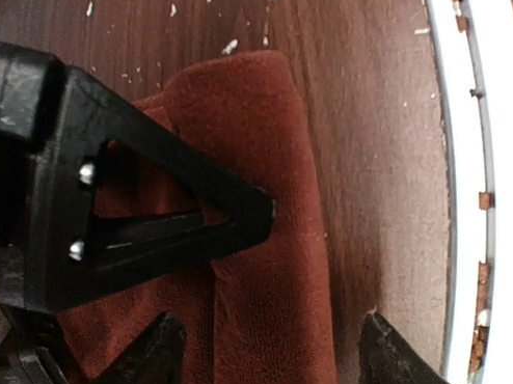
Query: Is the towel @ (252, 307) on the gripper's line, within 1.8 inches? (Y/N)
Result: Y
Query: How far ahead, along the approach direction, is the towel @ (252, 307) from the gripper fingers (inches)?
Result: approx. 1.0 inches
